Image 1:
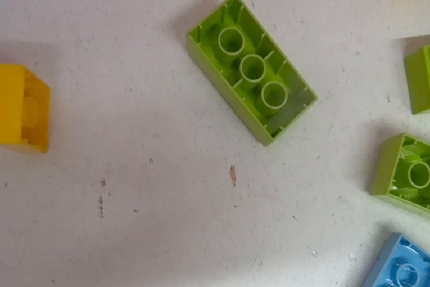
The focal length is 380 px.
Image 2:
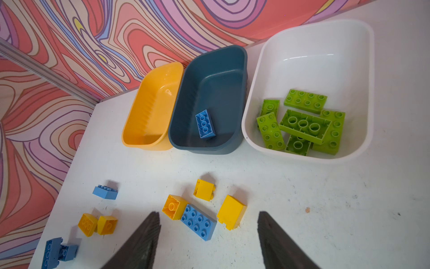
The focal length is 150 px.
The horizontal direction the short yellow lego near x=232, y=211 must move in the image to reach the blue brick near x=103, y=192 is left.
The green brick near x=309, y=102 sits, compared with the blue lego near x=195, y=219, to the right in the photo.
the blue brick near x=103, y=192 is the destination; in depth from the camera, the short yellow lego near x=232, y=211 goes farther
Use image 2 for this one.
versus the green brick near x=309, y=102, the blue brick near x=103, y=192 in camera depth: farther
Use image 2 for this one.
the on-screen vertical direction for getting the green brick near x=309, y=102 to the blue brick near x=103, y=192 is down
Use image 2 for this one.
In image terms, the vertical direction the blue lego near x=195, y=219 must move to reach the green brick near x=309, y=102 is up.
